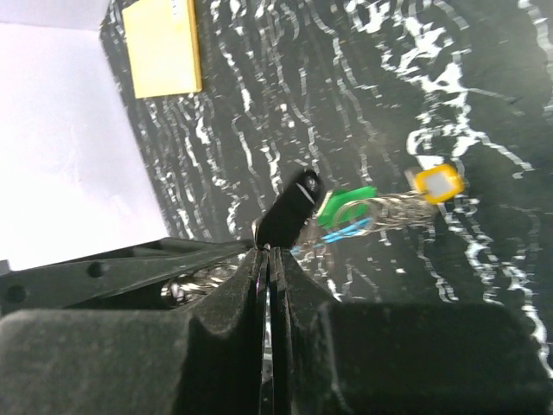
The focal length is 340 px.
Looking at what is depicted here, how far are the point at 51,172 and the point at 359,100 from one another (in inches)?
23.92

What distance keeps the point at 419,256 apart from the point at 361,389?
30.3 cm

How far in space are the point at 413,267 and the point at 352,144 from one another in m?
0.131

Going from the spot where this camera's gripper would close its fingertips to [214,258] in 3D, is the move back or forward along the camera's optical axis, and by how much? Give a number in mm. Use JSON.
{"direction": "forward", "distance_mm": 28}

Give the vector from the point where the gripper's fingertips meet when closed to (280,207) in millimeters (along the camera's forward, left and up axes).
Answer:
(11, -10, 18)

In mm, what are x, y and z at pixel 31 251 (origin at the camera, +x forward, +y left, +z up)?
(601, 439, -72)

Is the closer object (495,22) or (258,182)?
(495,22)

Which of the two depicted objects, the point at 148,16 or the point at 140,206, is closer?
the point at 148,16

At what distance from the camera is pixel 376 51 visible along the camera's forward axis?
0.293 m

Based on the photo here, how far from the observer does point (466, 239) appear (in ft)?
0.905

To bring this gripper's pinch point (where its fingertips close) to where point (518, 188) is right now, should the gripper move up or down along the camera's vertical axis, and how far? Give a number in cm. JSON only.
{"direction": "up", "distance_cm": 3.2}

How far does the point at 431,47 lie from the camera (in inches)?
10.22

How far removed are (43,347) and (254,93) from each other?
0.419 metres

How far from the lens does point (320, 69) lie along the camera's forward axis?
339mm

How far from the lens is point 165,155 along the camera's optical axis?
2.102 ft

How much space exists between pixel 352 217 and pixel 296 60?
0.229 metres

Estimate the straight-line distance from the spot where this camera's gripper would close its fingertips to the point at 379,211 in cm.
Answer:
8.9

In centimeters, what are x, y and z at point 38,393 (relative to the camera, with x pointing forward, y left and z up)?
(2.9, 2.0, -1.6)

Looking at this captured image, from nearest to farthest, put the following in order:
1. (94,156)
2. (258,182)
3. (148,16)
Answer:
(258,182)
(148,16)
(94,156)

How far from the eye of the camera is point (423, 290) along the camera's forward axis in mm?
315

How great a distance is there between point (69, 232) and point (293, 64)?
53.6 centimetres

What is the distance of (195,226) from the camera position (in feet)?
2.044

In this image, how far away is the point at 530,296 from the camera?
25.1cm

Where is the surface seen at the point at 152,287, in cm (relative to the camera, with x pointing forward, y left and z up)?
(18.3, 6.7, -4.1)

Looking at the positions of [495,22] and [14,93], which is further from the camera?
[14,93]

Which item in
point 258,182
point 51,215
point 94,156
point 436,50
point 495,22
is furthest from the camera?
point 94,156

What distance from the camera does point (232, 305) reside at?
0.274ft
